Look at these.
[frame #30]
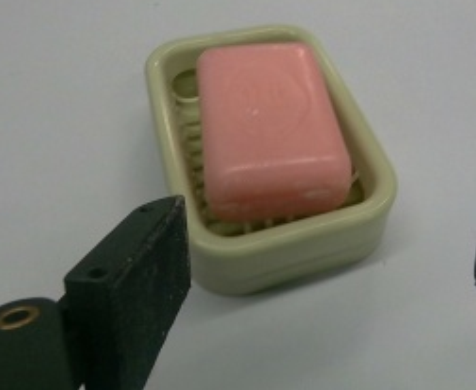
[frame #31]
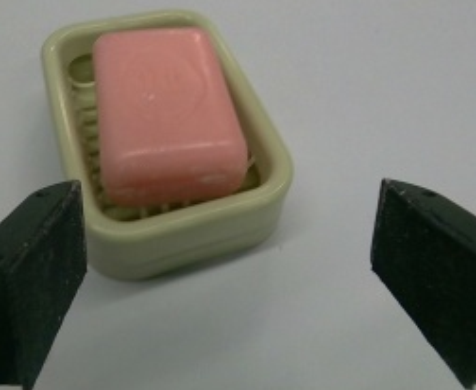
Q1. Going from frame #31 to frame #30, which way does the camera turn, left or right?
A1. left

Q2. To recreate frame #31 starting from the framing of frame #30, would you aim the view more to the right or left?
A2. right

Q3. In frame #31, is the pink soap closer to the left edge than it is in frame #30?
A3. yes

